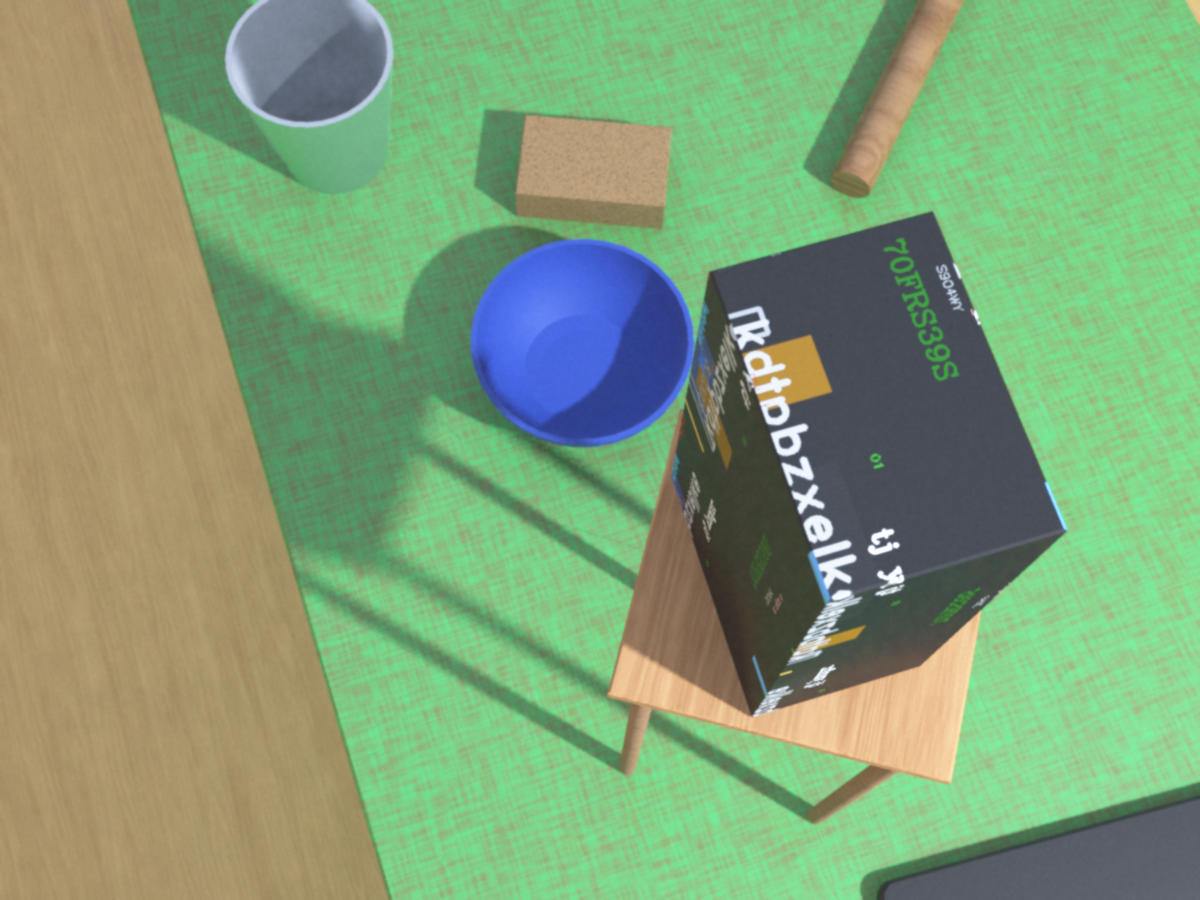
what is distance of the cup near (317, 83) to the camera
The cup near (317, 83) has a depth from the camera of 0.89 metres.
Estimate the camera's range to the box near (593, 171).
The camera is separated from the box near (593, 171) by 0.86 metres.
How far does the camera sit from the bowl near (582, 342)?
The depth of the bowl near (582, 342) is 0.85 metres.
